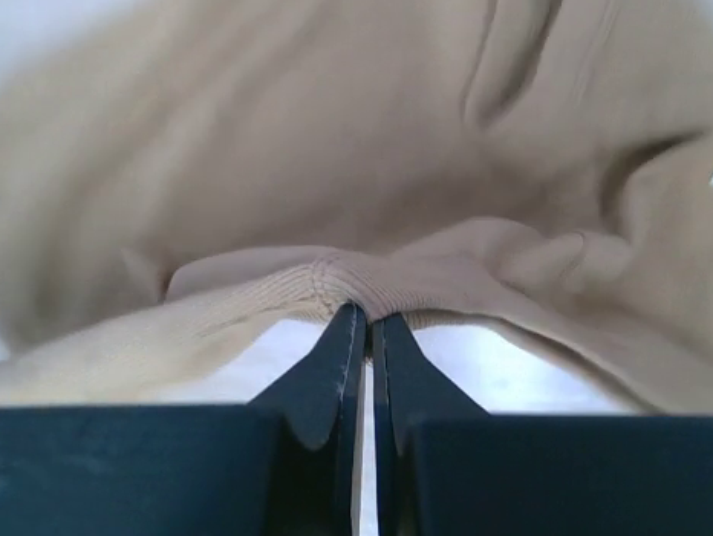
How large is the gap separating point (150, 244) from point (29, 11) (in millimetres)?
156

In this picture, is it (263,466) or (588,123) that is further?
(588,123)

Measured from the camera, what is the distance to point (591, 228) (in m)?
0.278

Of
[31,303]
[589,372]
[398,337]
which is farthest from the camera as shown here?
[31,303]

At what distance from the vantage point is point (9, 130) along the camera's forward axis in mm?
369

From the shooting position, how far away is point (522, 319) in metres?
0.257

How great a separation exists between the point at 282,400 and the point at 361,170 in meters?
0.236

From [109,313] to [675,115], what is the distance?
339 millimetres

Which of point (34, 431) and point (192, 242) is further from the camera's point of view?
point (192, 242)

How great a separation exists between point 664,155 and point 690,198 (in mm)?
22

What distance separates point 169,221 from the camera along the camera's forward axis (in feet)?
1.167

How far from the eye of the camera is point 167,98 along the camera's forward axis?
336 mm

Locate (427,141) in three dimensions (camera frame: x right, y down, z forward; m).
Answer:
(0.036, -0.063, 0.296)

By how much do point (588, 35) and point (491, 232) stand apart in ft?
0.319

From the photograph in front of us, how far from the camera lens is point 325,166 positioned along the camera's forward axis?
31.7 cm

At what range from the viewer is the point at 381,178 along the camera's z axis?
1.012 ft

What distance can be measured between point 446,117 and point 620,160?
0.084 metres

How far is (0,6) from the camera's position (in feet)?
1.188

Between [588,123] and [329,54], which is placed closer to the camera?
[588,123]

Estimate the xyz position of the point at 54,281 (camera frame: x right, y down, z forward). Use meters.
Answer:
(-0.195, 0.008, 0.395)

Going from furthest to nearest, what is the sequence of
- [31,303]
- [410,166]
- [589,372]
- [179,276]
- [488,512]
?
[31,303]
[179,276]
[410,166]
[589,372]
[488,512]

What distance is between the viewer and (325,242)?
0.327 meters

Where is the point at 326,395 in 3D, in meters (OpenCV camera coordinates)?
(-0.004, 0.018, 0.087)
